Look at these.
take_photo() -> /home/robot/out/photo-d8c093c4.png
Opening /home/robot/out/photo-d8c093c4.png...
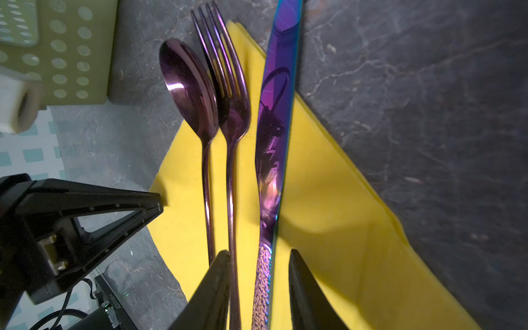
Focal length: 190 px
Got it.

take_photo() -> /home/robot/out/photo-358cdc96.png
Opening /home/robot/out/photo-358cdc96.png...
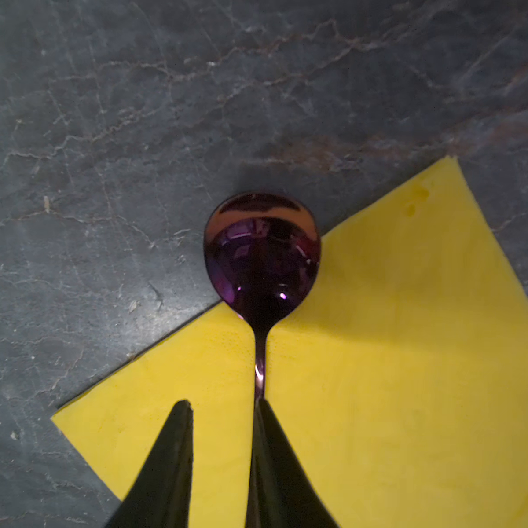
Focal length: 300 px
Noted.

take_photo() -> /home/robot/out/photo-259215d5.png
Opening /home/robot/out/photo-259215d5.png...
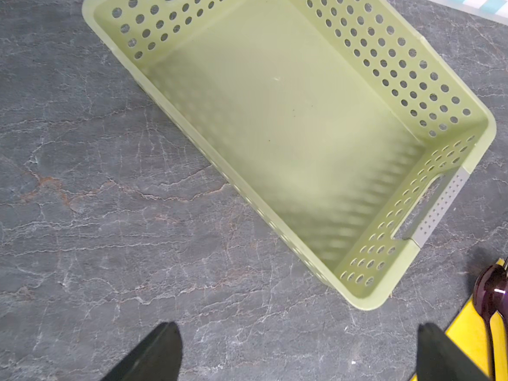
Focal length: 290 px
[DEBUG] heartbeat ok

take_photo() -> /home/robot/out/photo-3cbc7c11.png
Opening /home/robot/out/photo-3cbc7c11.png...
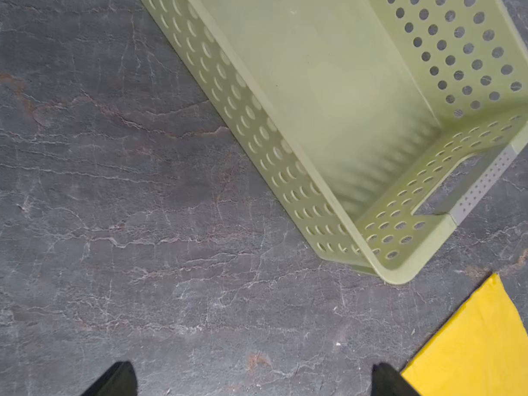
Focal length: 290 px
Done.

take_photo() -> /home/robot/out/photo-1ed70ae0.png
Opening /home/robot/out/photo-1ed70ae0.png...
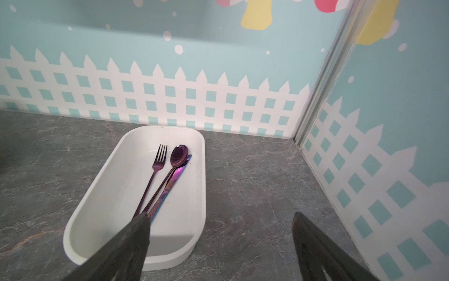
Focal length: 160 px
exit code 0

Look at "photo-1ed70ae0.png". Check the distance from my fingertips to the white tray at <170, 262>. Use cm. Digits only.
14.4
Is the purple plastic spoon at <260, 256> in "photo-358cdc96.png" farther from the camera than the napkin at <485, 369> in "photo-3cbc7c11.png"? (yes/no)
No
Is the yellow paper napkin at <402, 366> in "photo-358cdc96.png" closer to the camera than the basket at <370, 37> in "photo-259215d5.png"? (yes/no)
Yes
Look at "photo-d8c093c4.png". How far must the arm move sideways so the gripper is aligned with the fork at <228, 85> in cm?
left 1.5
